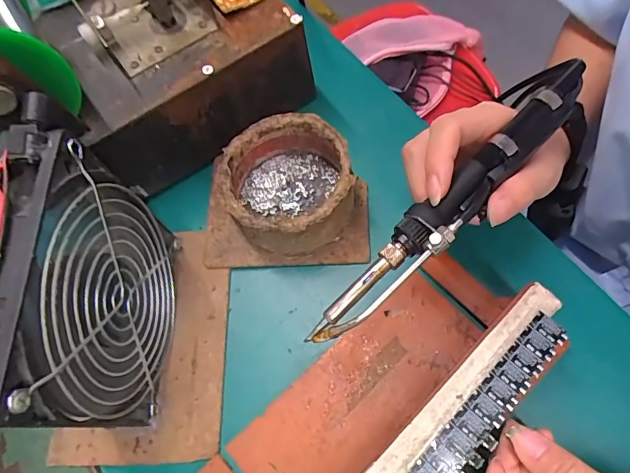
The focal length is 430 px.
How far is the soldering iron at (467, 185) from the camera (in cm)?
22.2
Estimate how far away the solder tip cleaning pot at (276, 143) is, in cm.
28.4
